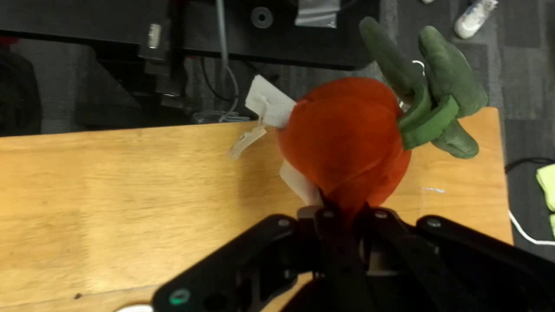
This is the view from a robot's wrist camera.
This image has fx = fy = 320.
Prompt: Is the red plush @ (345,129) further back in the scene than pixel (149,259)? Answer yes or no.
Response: no

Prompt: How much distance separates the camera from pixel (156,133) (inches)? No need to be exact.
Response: approx. 12 inches

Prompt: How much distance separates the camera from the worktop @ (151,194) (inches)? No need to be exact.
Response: approx. 12 inches

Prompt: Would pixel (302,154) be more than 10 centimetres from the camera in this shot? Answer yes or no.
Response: yes

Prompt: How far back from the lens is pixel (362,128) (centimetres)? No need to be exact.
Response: approx. 15 centimetres

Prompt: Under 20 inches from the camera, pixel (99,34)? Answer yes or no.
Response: yes

